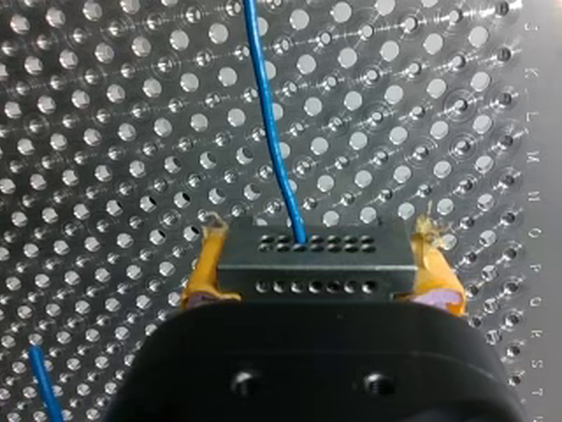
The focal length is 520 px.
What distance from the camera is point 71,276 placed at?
12.87 inches

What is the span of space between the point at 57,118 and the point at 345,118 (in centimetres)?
15.4

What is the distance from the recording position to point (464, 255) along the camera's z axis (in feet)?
0.910

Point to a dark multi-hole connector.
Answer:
[313,252]

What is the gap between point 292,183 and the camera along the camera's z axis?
0.280m

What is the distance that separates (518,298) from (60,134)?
26.4 centimetres

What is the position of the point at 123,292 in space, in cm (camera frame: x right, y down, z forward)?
(-9.5, 4.9, 32.4)

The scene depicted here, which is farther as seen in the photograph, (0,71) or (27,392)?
(27,392)

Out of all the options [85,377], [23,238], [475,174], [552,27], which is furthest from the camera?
[85,377]

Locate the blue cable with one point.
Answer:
[269,132]

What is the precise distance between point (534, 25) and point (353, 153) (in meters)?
0.101

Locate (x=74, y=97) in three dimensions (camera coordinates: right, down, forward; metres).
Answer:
(-0.108, -0.059, 0.286)

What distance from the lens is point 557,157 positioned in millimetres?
251

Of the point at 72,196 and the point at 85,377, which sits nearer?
the point at 72,196

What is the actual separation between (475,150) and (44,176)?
234mm

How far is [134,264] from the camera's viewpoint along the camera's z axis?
1.037ft

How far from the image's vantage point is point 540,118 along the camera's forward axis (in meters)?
0.246

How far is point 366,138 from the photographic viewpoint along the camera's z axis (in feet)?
0.869

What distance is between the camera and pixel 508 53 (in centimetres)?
23.9
